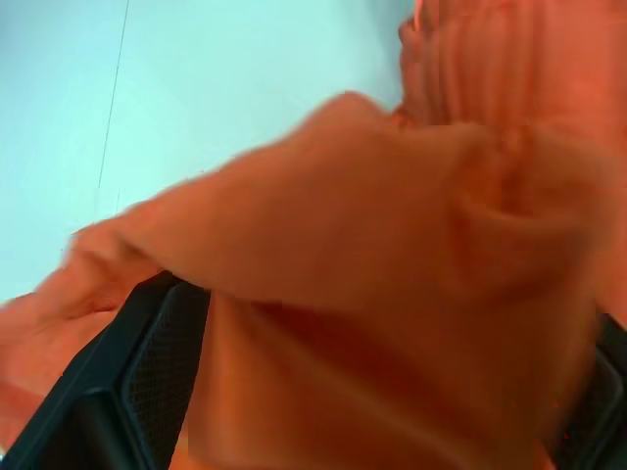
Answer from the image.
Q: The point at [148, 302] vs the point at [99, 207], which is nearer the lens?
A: The point at [148, 302]
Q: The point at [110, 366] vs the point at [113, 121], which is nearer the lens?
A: The point at [110, 366]
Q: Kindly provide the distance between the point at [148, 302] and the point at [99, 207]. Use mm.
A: 232 mm
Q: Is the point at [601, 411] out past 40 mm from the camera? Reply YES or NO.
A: YES
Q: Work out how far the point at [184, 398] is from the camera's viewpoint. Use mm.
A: 80 mm
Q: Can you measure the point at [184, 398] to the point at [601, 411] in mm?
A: 77 mm
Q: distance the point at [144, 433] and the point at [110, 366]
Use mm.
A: 13 mm
